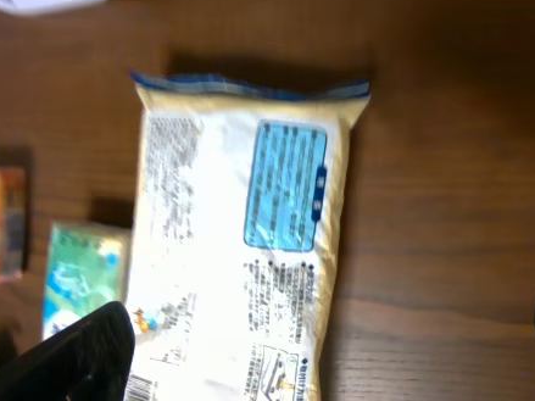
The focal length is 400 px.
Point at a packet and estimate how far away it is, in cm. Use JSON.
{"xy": [243, 155], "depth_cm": 19.5}
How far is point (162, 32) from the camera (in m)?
0.251
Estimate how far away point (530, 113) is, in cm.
20.5
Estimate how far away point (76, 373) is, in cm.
7.5
